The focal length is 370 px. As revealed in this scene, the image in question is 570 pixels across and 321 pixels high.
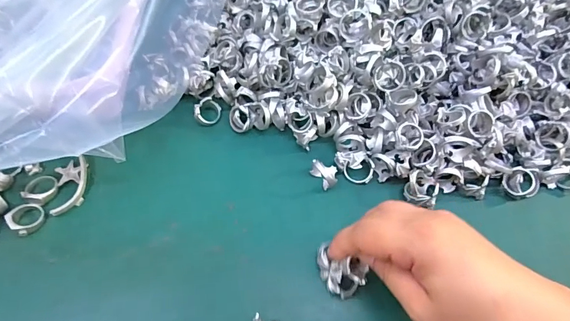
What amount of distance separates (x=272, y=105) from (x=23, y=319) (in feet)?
0.782

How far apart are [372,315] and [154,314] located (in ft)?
0.503

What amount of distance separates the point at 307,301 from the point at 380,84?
0.612 ft

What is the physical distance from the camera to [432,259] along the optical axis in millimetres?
202

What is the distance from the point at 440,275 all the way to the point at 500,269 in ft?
0.122

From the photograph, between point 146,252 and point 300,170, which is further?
point 300,170

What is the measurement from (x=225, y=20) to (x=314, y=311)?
28.0cm

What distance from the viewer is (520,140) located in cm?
32.1

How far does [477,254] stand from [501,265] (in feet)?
0.054

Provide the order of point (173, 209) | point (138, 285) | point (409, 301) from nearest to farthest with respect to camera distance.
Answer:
point (409, 301) → point (138, 285) → point (173, 209)

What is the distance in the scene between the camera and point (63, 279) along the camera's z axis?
0.265 metres

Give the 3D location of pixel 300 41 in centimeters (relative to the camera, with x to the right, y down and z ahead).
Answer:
(1.4, -10.9, 34.0)

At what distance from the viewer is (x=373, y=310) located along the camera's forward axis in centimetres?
26.4

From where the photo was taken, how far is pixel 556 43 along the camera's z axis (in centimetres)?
35.1

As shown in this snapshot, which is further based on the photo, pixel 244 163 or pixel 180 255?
pixel 244 163

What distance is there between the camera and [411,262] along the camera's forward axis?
0.685 ft

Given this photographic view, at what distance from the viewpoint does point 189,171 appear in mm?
318

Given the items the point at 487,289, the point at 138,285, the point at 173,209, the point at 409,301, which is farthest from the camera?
the point at 173,209

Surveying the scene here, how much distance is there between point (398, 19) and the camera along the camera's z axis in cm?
33.7

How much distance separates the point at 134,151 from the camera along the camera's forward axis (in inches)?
12.78

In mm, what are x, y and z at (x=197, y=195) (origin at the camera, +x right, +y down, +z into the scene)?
(-73, 29, 307)

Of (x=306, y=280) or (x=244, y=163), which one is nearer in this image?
(x=306, y=280)

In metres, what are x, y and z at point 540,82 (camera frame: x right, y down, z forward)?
(0.229, -0.070, 0.331)
